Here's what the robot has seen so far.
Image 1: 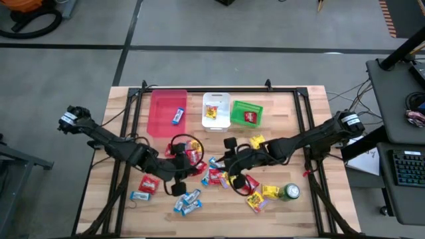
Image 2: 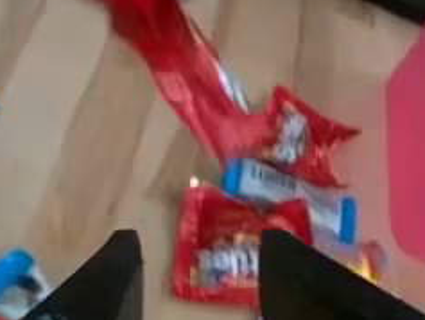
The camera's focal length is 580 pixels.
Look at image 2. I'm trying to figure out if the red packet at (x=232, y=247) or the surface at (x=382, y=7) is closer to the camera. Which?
the red packet at (x=232, y=247)
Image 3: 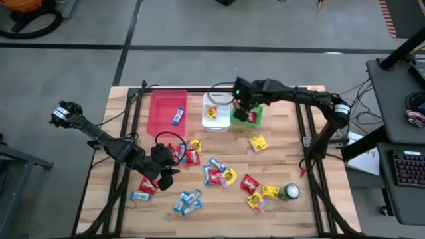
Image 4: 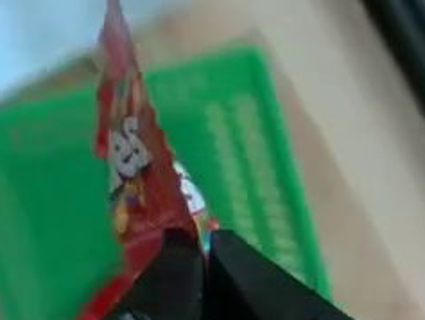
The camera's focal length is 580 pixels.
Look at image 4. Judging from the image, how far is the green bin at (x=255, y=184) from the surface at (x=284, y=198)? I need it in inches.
roughly 0.7 inches
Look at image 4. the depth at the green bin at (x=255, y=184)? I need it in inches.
roughly 9.2 inches
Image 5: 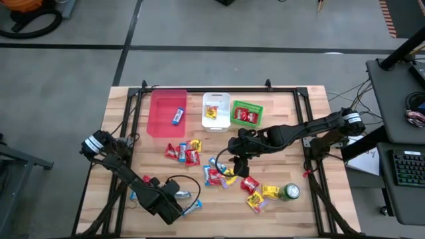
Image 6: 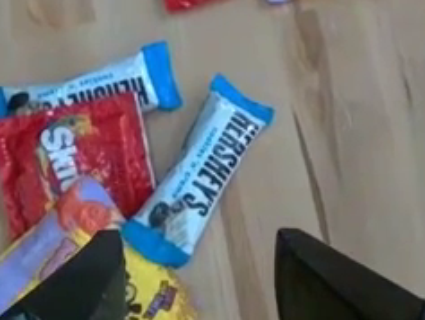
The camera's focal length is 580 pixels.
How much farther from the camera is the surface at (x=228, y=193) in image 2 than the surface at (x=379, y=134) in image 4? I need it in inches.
2.3 inches
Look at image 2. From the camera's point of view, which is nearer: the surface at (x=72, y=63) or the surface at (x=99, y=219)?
the surface at (x=99, y=219)
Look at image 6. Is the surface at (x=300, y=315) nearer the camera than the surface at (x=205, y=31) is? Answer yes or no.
yes
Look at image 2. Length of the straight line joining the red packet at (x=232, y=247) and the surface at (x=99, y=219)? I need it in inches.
roughly 2.9 inches
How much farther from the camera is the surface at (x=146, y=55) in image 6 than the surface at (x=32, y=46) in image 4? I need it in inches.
1.8 inches
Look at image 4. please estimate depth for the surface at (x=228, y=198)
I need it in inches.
roughly 9.6 inches
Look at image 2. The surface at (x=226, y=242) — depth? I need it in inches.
roughly 12.7 inches
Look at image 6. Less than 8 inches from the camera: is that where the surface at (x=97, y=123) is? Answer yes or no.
no
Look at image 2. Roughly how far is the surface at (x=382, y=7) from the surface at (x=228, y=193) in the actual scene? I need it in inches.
roughly 11.5 inches
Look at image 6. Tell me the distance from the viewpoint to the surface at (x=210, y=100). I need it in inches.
roughly 10.7 inches
